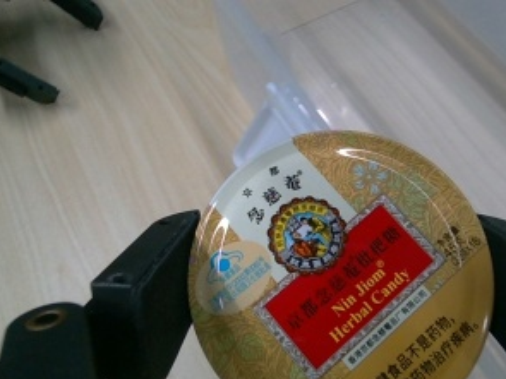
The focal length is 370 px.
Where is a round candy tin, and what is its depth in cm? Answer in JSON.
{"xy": [340, 278], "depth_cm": 7.3}
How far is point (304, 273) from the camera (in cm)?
7.4
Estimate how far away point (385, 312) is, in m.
0.072
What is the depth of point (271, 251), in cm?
7.5
